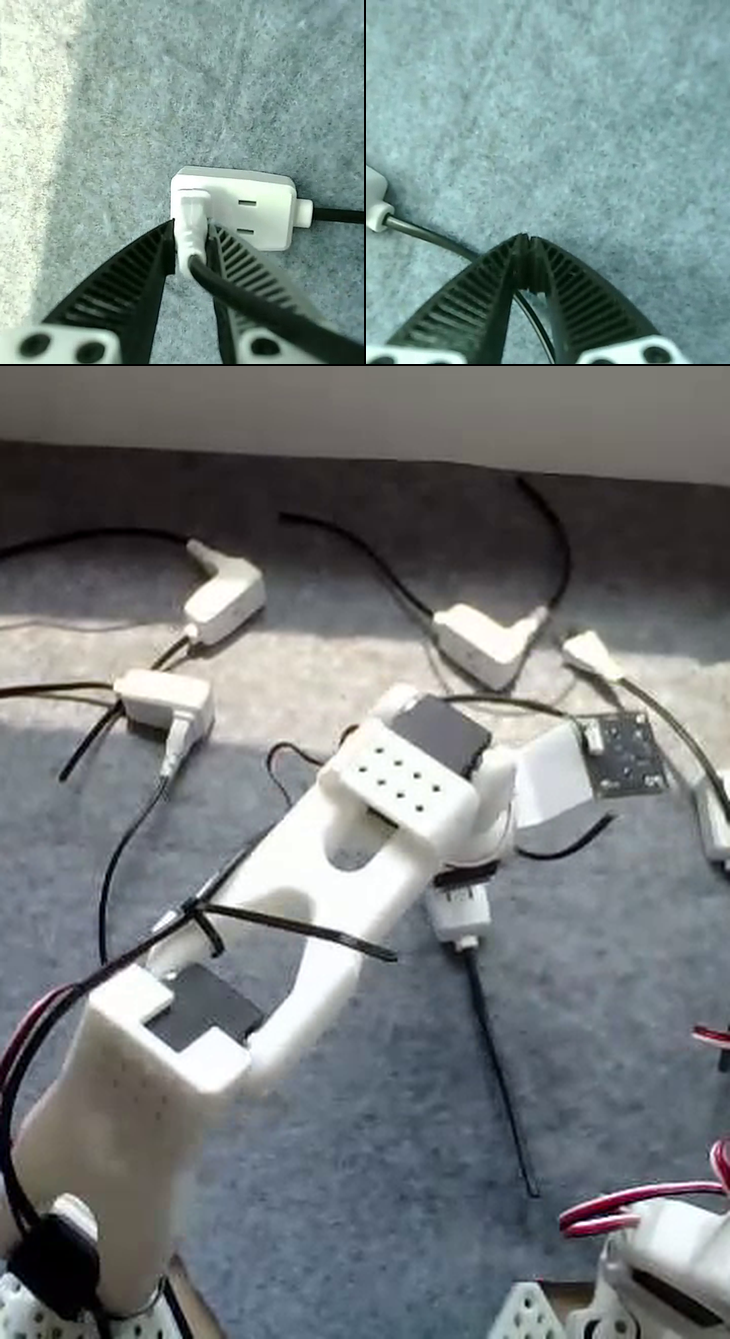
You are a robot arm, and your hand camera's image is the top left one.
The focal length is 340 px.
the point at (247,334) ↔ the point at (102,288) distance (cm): 4.2
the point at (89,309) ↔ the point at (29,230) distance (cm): 13.1
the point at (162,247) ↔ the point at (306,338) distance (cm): 5.7
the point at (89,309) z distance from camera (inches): 3.5
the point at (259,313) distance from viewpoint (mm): 79
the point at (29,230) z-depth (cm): 20.3
